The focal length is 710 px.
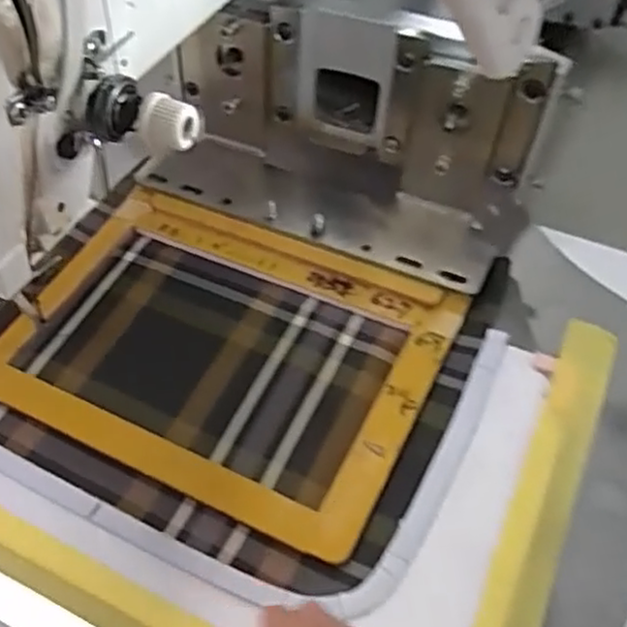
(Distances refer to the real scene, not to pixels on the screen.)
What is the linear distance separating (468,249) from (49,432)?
10.34 inches

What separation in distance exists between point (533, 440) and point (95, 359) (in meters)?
0.223

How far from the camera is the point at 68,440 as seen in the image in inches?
13.10

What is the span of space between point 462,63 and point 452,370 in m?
0.156

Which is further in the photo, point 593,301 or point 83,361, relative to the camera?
point 593,301

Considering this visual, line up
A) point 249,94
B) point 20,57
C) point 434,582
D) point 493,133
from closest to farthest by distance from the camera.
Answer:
point 20,57 → point 434,582 → point 493,133 → point 249,94

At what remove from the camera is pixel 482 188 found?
428 mm

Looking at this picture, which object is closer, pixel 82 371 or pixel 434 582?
pixel 434 582

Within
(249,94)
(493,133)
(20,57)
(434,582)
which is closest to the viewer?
(20,57)

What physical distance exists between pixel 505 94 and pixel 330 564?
0.791 ft

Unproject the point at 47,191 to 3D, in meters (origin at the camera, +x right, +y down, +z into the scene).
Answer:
(-0.109, -0.050, 0.281)

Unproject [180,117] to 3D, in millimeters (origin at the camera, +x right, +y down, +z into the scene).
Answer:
(-50, -73, 266)

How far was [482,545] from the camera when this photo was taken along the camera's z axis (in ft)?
1.034

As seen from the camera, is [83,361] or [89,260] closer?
[83,361]

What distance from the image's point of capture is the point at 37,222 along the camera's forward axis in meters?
0.292

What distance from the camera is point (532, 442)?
1.159 feet

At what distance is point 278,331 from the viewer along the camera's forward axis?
0.388 meters

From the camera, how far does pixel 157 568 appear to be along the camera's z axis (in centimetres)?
29.7

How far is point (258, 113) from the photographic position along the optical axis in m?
0.449

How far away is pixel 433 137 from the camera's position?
410 mm

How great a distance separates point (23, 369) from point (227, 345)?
0.359 ft

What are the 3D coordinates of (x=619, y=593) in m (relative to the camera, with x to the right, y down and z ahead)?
(0.124, 0.116, 0.304)
